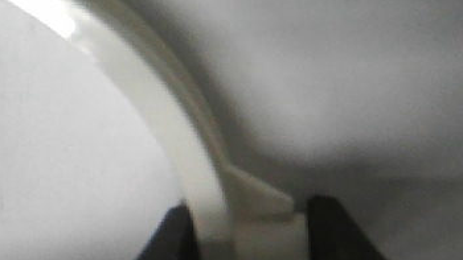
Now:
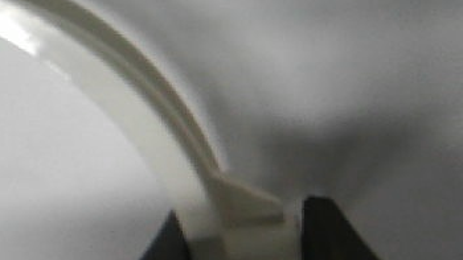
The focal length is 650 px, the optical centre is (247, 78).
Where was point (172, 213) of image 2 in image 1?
moved
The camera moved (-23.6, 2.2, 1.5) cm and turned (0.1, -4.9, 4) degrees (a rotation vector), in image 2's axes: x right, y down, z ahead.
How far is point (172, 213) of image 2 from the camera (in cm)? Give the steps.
Same point in image 1: it moved, so can't triangulate
Estimated depth ≈ 10.5 cm
